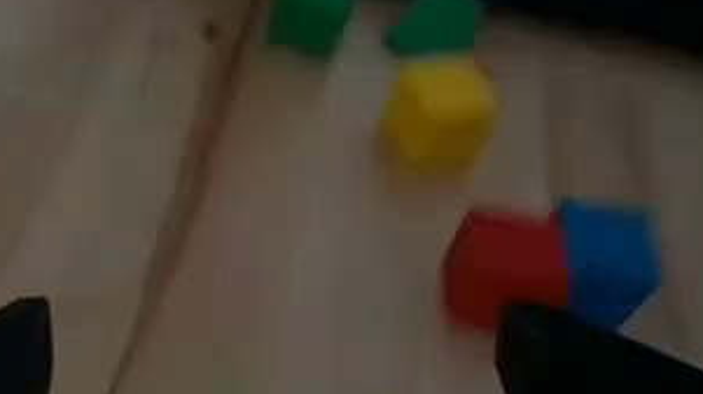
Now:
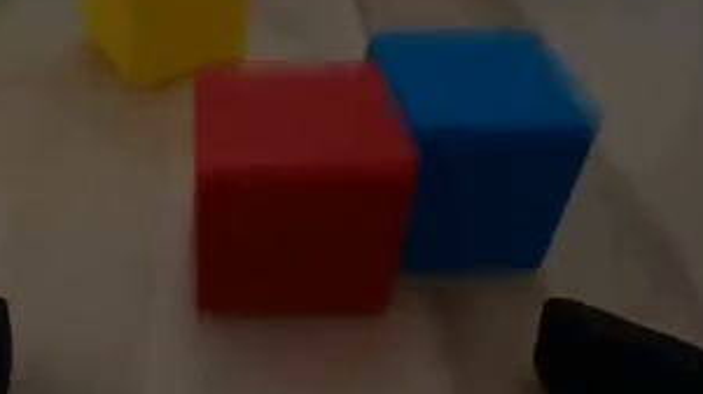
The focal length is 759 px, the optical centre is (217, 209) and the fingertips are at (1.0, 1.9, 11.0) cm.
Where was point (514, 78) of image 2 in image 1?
[629, 244]
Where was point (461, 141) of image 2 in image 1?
[595, 273]
